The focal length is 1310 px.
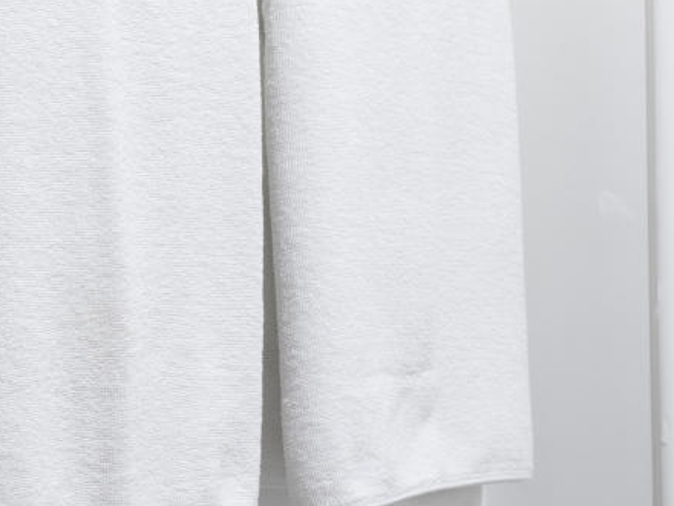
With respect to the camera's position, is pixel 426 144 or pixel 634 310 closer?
pixel 426 144

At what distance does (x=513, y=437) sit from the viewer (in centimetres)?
103

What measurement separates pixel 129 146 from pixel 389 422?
0.28m

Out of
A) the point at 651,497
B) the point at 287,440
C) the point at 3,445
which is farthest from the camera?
the point at 651,497

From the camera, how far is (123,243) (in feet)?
2.40

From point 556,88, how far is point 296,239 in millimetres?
477

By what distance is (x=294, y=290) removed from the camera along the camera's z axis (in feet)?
2.77

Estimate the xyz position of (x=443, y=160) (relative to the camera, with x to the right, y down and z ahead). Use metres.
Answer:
(0.08, -0.07, 0.98)

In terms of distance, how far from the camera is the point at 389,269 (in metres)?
0.92

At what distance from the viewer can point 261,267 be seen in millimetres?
815

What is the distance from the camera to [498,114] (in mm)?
1045

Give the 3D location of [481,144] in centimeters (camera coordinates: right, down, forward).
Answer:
(11, -8, 102)

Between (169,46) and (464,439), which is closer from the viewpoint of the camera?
(169,46)

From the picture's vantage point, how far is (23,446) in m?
0.68

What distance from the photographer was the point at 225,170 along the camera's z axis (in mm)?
800

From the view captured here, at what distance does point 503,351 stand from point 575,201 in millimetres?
250

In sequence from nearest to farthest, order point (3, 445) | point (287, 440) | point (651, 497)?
1. point (3, 445)
2. point (287, 440)
3. point (651, 497)

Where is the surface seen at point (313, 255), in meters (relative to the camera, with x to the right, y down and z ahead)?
(-0.02, 0.00, 0.85)

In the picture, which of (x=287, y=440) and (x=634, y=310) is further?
(x=634, y=310)

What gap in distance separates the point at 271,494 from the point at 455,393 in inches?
6.9

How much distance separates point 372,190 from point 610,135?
1.25 ft

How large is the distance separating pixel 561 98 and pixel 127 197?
607 millimetres

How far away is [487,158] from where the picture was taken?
1.03 m
